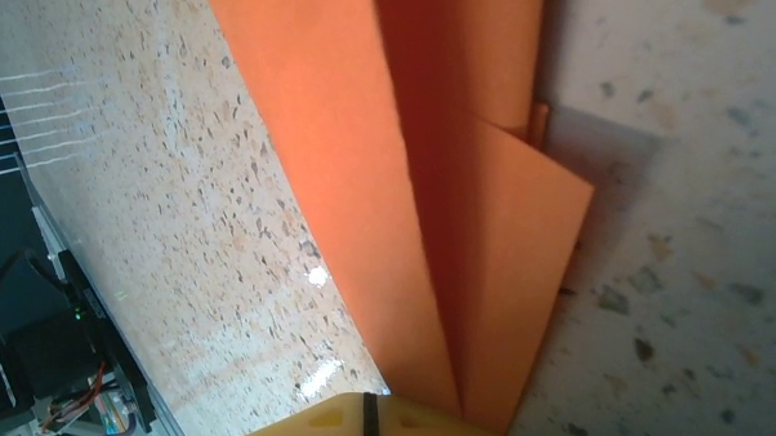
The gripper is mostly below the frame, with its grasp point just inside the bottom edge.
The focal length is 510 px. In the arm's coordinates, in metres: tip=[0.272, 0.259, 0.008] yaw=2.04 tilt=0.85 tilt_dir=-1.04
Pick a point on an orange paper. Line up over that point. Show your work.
Orange paper: pixel (382, 36)
Where the gripper would land: (391, 406)
Error right in the image: about 0.005 m
Error up in the image: about 0.068 m
Image right, in the arm's axes = (cos(yaw), sin(yaw)) = (cos(2.04), sin(2.04)) = (-0.452, 0.892)
Image up, in the arm's axes = (-sin(yaw), cos(yaw)) = (-0.892, -0.452)
Move = error right * image right + error up * image up = 0.005 * (-0.452, 0.892) + 0.068 * (-0.892, -0.452) = (-0.063, -0.026) m
Target = tip + move = (0.272, 0.259) + (-0.063, -0.026) = (0.209, 0.233) m
Length of the move = sqrt((-0.063)^2 + (-0.026)^2) = 0.068 m
Lined up to begin with (within 0.02 m)? 0.068 >= 0.02, so no
